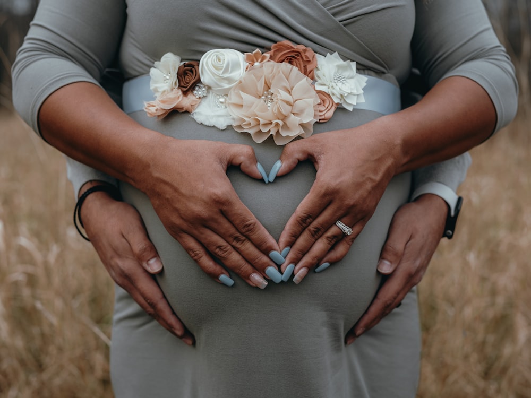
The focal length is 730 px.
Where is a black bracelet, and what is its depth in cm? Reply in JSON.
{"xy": [83, 197], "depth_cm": 90.2}
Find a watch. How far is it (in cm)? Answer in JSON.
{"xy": [447, 198], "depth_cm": 93.5}
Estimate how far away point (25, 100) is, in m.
0.861
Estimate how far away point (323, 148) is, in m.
0.802
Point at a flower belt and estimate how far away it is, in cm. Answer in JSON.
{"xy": [260, 89], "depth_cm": 81.1}
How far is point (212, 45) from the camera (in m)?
0.842
